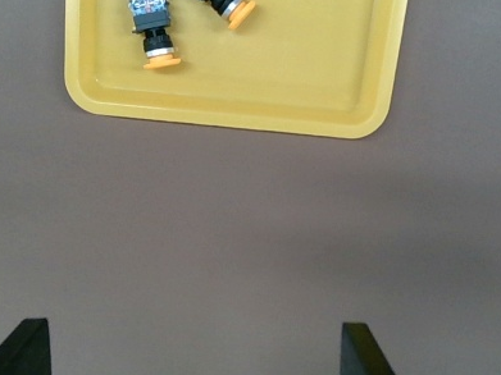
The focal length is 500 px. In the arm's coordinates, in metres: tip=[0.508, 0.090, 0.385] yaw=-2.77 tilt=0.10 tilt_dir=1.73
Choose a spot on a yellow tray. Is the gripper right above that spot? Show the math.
Yellow tray: at (318, 81)
Where the gripper would land: (226, 132)
Error right in the picture ≈ 0.099 m
Error up in the picture ≈ 0.055 m
Picture right, in the arm's axes = (cos(yaw), sin(yaw)) = (cos(-2.77), sin(-2.77)) = (-0.932, -0.363)
Picture up, in the arm's axes = (-sin(yaw), cos(yaw)) = (0.363, -0.932)
Move = error right × picture right + error up × picture up = 0.099 × (-0.932, -0.363) + 0.055 × (0.363, -0.932) = (-0.072, -0.087) m
Target = tip + move = (0.508, 0.090) + (-0.072, -0.087) = (0.436, 0.003) m
Length of the move = √((-0.072)² + (-0.087)²) = 0.113 m
Lined up (within 0.02 m)? 0.113 ≥ 0.02, so no
